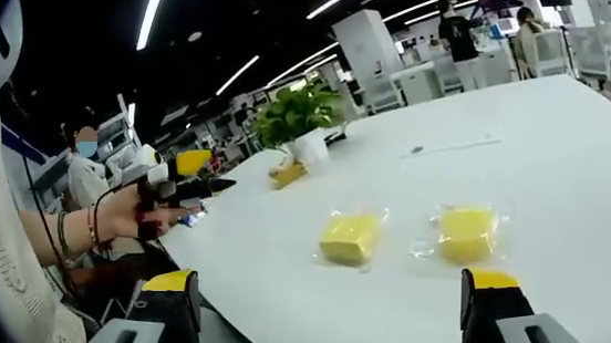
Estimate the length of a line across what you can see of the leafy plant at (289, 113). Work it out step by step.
True size ≈ 35.9 cm
Opposite edges: (254, 128), (337, 95)
Size in pixels = sqrt((337 - 254)^2 + (128 - 95)^2) = 89 px
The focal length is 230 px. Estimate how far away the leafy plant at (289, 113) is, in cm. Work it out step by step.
Distance from the camera = focal length * true size / size in pixels = 230 * 35.9 / 89 = 92.8 cm
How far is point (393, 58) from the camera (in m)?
5.06
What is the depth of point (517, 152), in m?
0.38
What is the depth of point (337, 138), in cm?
111.0
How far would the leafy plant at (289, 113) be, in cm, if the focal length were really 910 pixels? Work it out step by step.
Distance from the camera = focal length * true size / size in pixels = 910 * 35.9 / 89 = 367.1 cm
